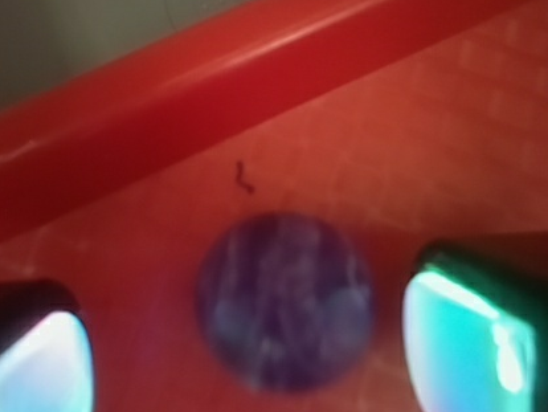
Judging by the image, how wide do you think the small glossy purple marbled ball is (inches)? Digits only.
0.9

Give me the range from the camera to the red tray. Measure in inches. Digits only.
3.3

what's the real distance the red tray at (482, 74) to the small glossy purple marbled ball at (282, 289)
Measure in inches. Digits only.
2.3

